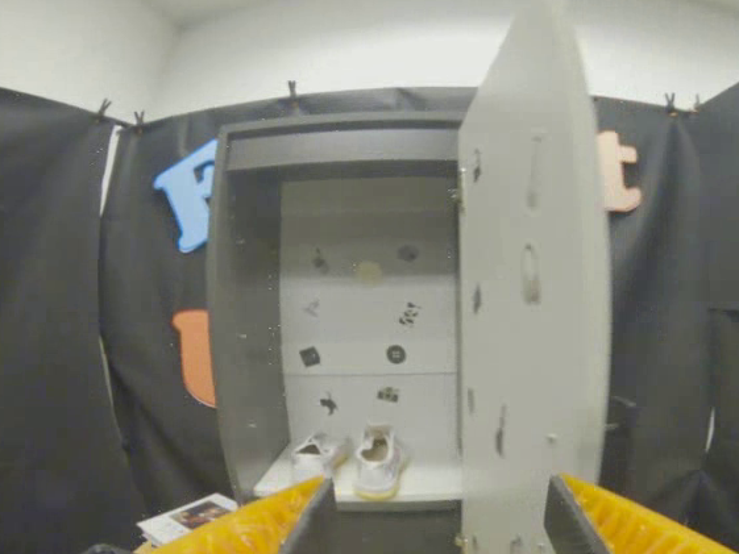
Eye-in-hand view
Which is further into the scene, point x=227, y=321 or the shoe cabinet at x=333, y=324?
The shoe cabinet at x=333, y=324 is more distant.

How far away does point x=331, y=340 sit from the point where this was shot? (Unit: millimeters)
790 mm from the camera.

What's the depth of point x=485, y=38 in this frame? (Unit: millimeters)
1201 mm or so.

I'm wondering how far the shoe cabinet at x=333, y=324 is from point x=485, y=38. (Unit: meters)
Straight line: 1.21 m.

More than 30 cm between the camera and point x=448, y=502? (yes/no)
yes

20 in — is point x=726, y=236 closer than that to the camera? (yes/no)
no

